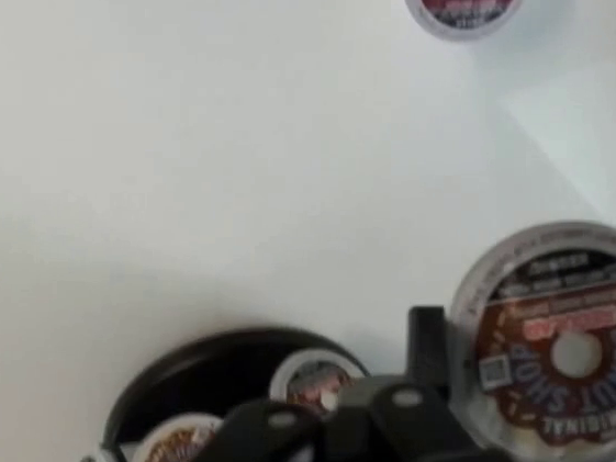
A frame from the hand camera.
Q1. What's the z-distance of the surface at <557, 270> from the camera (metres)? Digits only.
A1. 0.152

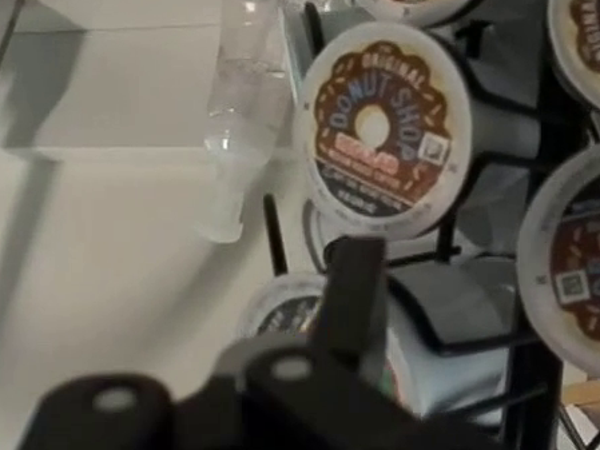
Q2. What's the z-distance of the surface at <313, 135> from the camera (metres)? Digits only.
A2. 0.238

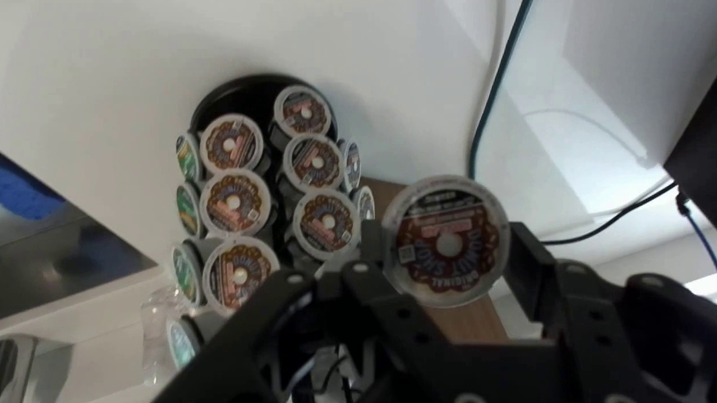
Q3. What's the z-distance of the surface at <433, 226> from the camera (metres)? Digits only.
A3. 0.156

